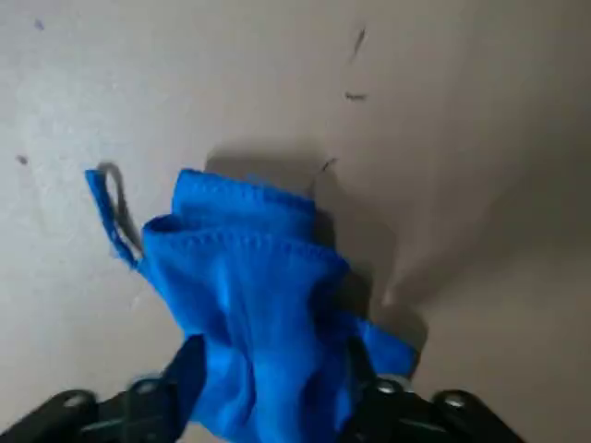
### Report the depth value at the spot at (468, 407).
0.093 m

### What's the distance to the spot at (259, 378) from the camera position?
0.146 m

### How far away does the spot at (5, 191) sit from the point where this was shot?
0.160 m

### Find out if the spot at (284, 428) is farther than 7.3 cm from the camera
yes

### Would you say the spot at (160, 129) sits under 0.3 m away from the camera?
yes

